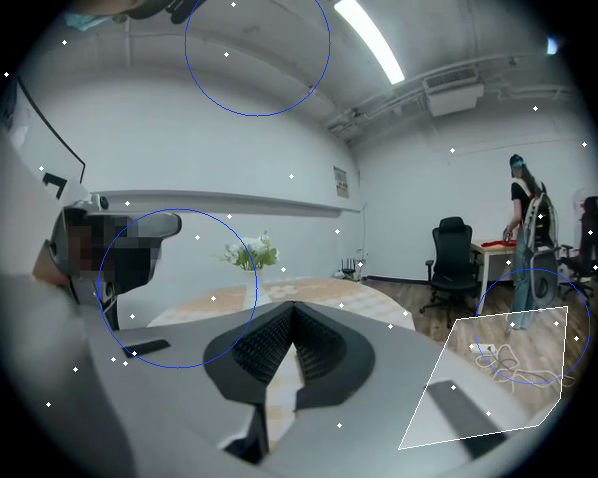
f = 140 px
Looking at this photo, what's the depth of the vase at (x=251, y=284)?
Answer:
~0.40 meters
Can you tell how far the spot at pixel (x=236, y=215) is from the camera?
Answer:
~1.32 meters
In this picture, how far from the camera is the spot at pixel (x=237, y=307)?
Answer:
~0.55 meters
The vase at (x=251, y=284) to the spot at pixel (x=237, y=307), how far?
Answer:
~0.26 meters
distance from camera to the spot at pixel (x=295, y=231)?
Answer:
~1.78 meters
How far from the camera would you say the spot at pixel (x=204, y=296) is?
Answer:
~0.66 meters
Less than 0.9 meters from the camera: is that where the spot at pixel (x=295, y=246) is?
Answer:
no
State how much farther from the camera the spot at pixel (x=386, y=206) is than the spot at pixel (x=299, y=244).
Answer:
~0.57 meters
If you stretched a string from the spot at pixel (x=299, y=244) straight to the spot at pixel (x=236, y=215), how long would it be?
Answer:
~0.84 meters
